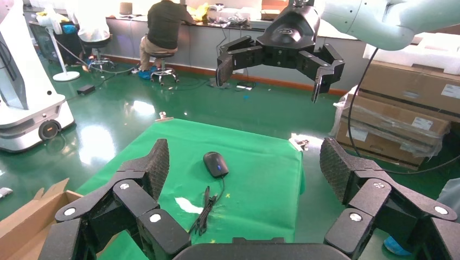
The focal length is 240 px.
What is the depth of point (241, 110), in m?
2.55
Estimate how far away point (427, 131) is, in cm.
163.7
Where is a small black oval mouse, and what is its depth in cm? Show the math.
Pixel: (216, 164)
Edge pixels: (207, 168), (224, 160)
Span in pixels = √((224 - 207)² + (168 - 160)²) = 19 px
Real span ≈ 5.8 cm
Depth = focal length × real span / span in pixels = 240 × 5.8 / 19 = 73.3 cm
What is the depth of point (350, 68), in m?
2.69
